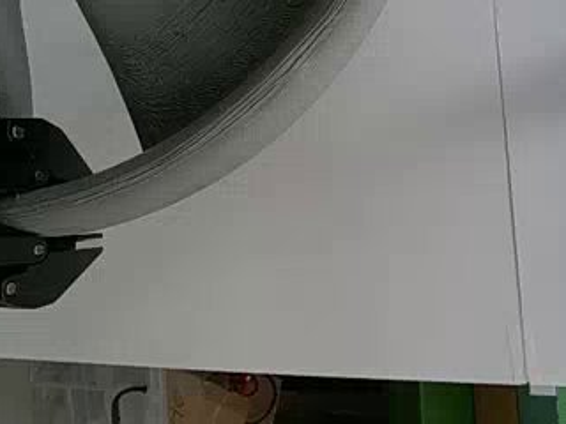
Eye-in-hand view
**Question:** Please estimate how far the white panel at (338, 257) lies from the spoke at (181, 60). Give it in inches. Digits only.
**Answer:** 11.2

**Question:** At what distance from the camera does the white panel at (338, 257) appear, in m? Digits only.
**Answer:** 0.377

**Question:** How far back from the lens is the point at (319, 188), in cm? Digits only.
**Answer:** 38.6

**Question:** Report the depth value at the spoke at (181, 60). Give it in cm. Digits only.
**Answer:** 12.4

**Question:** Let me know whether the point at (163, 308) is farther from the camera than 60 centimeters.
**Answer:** Nope.

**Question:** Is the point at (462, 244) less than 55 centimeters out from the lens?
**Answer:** Yep.

